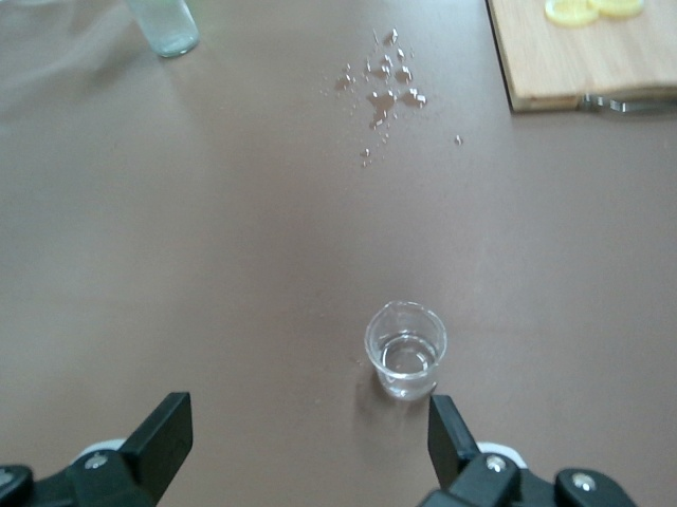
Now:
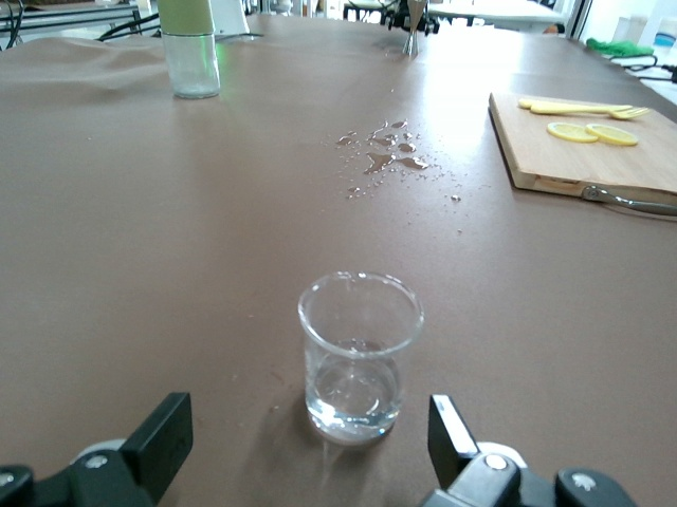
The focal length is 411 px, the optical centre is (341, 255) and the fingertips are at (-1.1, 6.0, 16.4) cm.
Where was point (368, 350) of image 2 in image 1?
[414, 335]
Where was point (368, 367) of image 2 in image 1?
[415, 343]
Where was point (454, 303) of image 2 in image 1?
[467, 266]
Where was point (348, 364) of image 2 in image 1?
[401, 343]
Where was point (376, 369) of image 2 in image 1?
[420, 344]
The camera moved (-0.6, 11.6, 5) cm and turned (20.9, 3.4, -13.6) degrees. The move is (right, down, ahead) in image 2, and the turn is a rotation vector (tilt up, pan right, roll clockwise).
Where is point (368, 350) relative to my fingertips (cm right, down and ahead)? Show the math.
Same point in image 1: (414, 335)
Lens distortion: small
With the camera's turn undone = (414, 335) rotated by (-20.9, -3.4, 13.6) degrees = (355, 524)
Shift in y = 524 - 350 = 174 px
Pixels from centre = 524 - 255 = 269 px
Depth = (focal length × move down - pixels from centre × move ahead) / shift = (411 × 11.6 - 269 × 5) / 174 = (4767.6 - 1345) / 174 = 3422.6 / 174 = 19.7 cm
Right of the camera = (x - centre x) × depth / focal length = (368 - 341) × 19.7 / 411 = 1.3 cm
Down from the camera = (y - centre y) × depth / focal length = (350 - 255) × 19.7 / 411 = 4.6 cm
Offset = (right, down, depth) - fingertips = (1.3, 4.6, 19.7) - (-1.1, 6.0, 16.4) = (2.4, -1.4, 3.3) cm
Between the fingers? no
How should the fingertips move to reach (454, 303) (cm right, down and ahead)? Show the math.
Same point in image 1: (467, 266)
Lens distortion: small
With the camera's turn undone = (467, 266) rotated by (-20.9, -3.4, 13.6) degrees = (426, 452)
Shift in y = 452 - 303 = 149 px
Pixels from centre = 452 - 255 = 197 px
Depth = (focal length × move down - pixels from centre × move ahead) / shift = (411 × 11.6 - 197 × 5) / 149 = (4767.6 - 985) / 149 = 3782.6 / 149 = 25.4 cm
Right of the camera = (x - centre x) × depth / focal length = (454 - 341) × 25.4 / 411 = 7.0 cm
Down from the camera = (y - centre y) × depth / focal length = (303 - 255) × 25.4 / 411 = 3.0 cm
Offset = (right, down, depth) - fingertips = (7.0, 3.0, 25.4) - (-1.1, 6.0, 16.4) = (8.1, -3.0, 9.0) cm
Between the fingers? no
